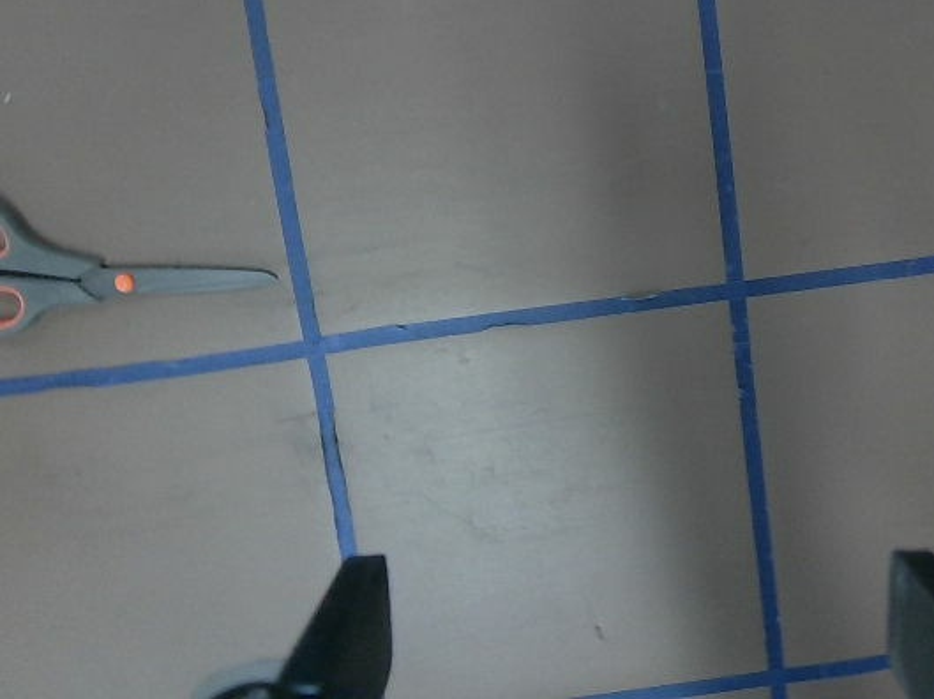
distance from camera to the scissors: 17.8 inches
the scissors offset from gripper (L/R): 11.9 inches left
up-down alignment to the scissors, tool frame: 1.1 inches up
